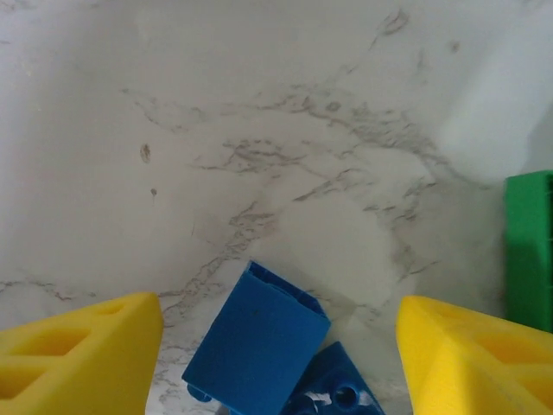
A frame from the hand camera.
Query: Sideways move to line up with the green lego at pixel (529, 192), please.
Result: Right 0.090 metres
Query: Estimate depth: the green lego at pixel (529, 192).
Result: Approximately 0.121 metres
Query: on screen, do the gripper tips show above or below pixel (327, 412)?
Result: Above
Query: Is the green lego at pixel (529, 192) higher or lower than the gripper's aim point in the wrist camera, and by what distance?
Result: Up 0.017 metres
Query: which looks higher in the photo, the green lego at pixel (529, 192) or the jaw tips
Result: The green lego at pixel (529, 192)
